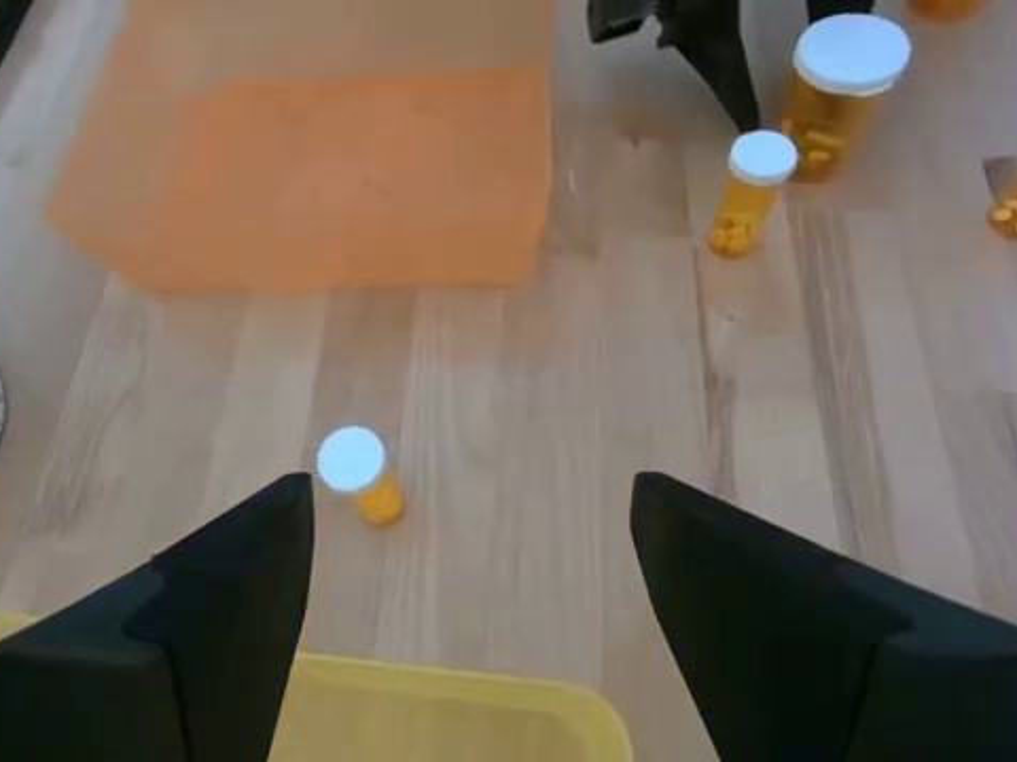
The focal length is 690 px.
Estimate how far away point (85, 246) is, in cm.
35.7
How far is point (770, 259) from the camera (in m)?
0.338
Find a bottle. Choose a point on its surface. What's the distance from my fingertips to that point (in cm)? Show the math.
Where the fingertips would meet: at (477, 507), depth ≈ 11.0 cm
Bottle: at (854, 51), depth ≈ 30.4 cm
Ahead = object depth − fingertip depth = 30.4 − 11.0 = 19.4 cm
Right of the fingertips ≈ 18.7 cm
Down from the fingertips ≈ -16.9 cm
Straight-line distance = √(ahead² + right² + down²) = √(19.4² + 18.7² + (-16.9)²) = 31.8 cm
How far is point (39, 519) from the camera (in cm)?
34.2
